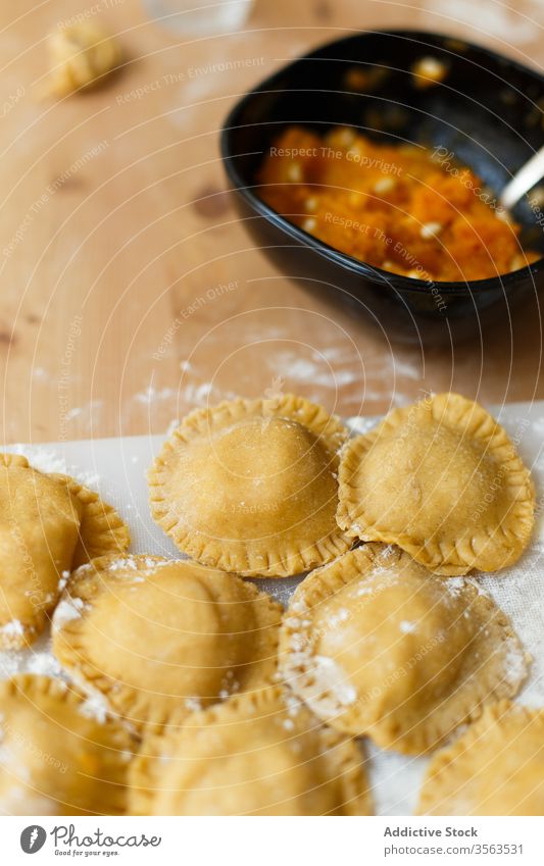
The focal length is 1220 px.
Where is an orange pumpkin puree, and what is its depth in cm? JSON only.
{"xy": [391, 206], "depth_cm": 46.1}
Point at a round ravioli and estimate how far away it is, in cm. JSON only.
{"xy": [396, 649], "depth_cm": 35.9}
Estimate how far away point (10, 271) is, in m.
0.481
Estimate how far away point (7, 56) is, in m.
0.538
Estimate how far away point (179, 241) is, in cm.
49.4
